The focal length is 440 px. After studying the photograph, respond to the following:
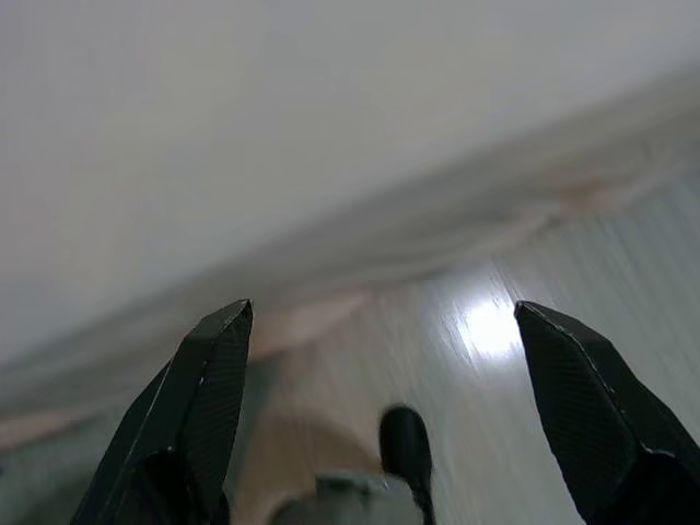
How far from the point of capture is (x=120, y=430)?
69 millimetres

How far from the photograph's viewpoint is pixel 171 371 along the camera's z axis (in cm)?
7.9

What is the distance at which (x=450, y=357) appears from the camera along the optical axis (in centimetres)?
64.6

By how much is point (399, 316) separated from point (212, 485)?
23.61 inches

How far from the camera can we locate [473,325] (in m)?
0.652

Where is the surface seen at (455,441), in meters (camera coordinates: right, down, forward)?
(0.149, 0.261, 0.617)

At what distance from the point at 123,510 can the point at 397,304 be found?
621mm

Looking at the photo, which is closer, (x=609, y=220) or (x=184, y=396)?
(x=184, y=396)

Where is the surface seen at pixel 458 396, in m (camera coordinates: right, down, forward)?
(0.157, 0.202, 0.632)

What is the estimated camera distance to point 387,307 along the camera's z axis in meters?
0.672

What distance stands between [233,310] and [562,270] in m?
0.640

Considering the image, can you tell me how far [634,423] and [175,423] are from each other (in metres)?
0.072

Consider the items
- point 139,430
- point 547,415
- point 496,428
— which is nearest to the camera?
point 139,430

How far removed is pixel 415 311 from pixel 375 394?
0.442 feet

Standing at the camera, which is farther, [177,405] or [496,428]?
[496,428]

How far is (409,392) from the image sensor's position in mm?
639

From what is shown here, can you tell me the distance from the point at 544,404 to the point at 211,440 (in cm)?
7.0

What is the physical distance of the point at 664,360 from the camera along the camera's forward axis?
605 millimetres

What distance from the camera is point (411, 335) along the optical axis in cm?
66.0

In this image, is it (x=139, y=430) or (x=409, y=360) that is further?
(x=409, y=360)

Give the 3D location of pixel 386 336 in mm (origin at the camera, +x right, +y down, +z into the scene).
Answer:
(57, 121, 663)

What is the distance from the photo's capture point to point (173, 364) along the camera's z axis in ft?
0.264

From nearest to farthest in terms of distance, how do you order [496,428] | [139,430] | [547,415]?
[139,430]
[547,415]
[496,428]
